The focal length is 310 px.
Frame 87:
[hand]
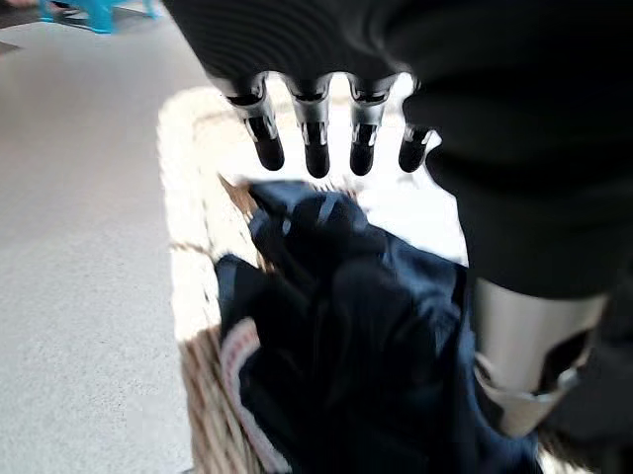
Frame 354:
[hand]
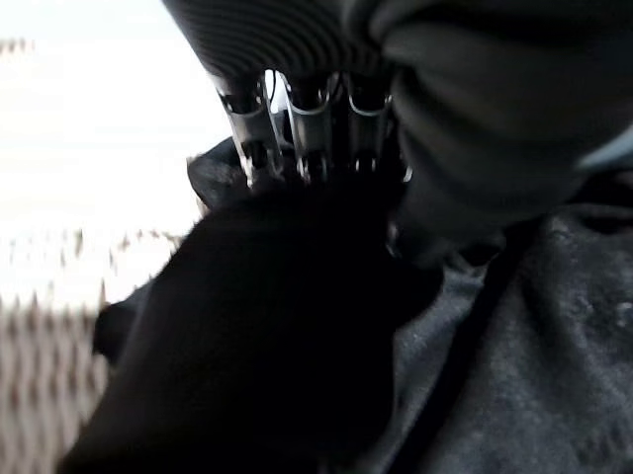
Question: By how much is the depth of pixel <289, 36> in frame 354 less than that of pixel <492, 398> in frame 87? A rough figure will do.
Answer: 2cm

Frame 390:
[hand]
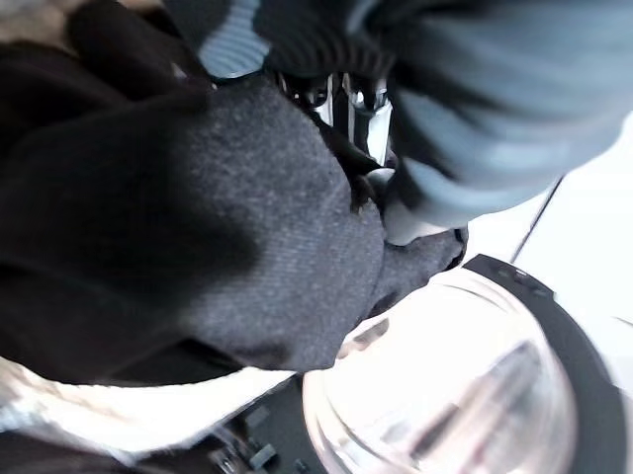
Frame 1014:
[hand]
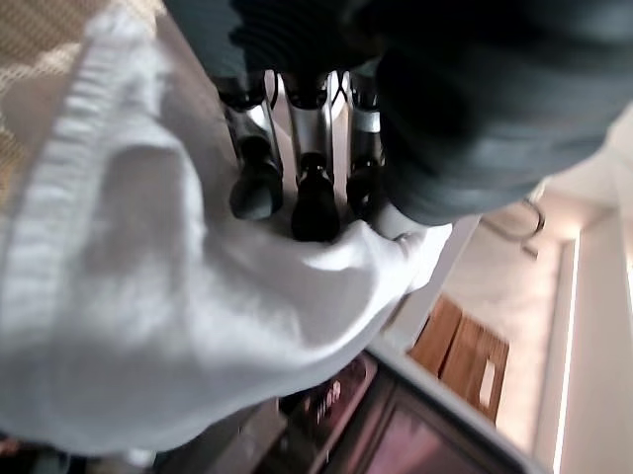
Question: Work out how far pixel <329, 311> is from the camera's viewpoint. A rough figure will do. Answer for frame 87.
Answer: approx. 17cm

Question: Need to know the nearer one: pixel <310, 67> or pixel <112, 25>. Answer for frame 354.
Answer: pixel <310, 67>

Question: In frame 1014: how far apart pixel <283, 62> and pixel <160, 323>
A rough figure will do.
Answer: approx. 9cm

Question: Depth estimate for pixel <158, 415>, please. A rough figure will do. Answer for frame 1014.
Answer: approx. 10cm

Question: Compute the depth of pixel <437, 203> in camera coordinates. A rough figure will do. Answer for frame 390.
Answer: approx. 9cm

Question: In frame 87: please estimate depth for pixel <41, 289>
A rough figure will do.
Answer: approx. 51cm

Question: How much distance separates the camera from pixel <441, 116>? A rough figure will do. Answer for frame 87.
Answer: approx. 6cm

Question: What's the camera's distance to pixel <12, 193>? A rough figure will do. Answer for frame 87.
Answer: approx. 64cm

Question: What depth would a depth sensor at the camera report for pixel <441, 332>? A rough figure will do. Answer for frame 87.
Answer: approx. 16cm

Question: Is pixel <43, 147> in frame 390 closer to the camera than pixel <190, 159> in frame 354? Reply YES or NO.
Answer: YES

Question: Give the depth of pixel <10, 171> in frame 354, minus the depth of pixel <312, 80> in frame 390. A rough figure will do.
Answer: 5cm

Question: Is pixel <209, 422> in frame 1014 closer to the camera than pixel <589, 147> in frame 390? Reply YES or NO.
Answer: NO

